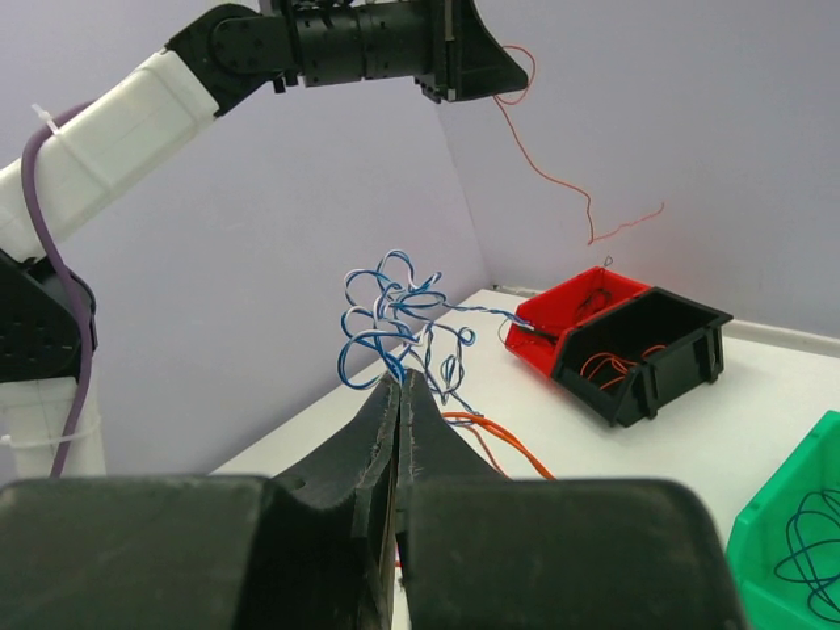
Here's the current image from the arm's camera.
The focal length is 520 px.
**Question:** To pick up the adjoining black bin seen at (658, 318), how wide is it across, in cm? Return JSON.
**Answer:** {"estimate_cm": 13.0}

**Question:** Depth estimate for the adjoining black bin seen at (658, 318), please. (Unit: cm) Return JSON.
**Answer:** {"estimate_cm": 66.8}

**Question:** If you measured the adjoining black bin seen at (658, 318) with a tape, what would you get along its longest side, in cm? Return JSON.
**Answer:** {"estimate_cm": 18.3}

